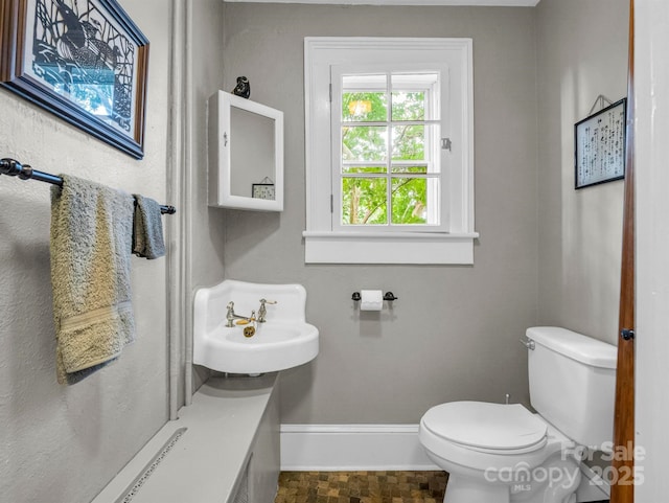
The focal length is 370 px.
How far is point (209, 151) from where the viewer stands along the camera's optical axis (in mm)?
1648

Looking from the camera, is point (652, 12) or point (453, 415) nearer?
point (652, 12)

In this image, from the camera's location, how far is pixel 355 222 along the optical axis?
76.7 inches

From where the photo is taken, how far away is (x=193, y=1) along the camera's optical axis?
57.8 inches

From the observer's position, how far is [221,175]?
1.57 metres

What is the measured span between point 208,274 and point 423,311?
3.58 ft

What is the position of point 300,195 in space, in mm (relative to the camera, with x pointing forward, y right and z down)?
(1921, -178, -296)

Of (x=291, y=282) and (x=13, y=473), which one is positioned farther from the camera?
(x=291, y=282)

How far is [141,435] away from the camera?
1.14 meters

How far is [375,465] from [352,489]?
0.21 m

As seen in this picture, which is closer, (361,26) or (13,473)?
(13,473)

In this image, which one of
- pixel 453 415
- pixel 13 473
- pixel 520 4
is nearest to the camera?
pixel 13 473

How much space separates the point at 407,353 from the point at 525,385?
640 millimetres

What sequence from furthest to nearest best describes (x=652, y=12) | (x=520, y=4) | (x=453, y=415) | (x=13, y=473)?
(x=520, y=4) → (x=453, y=415) → (x=652, y=12) → (x=13, y=473)

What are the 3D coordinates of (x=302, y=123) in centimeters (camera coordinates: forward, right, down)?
(192, -17, -67)

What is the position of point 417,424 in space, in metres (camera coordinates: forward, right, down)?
(1.91, 0.43, 0.90)

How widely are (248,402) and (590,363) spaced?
1.28m

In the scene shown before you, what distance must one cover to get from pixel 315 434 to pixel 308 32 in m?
2.09

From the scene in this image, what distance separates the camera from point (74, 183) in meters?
0.70

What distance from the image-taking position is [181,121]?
139cm

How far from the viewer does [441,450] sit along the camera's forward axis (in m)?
1.37

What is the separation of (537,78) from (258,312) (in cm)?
187

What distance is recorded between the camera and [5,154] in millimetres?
673
